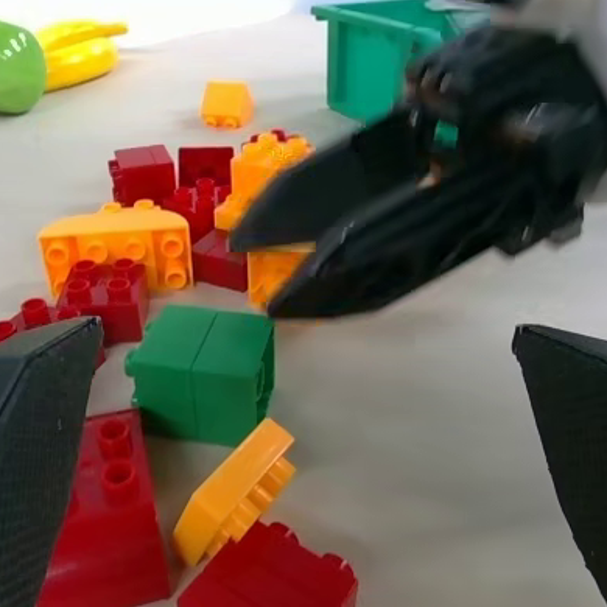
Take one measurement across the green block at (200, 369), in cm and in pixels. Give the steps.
Physical span ≈ 3.9 cm
Edge pixels: (192, 440), (207, 310)
Span in pixels = √((207 − 192)² + (440 − 310)²) = 131 px
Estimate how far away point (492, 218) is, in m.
0.151
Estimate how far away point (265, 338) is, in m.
0.176
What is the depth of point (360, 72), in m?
0.429
